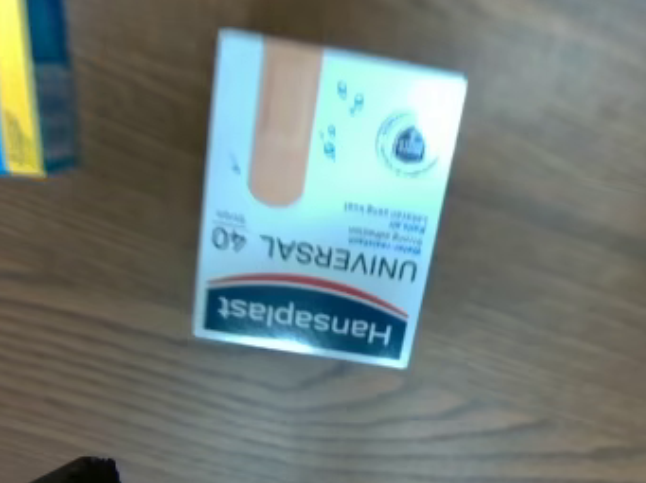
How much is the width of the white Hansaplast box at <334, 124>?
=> 8.0cm
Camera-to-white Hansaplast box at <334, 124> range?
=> 20.1cm
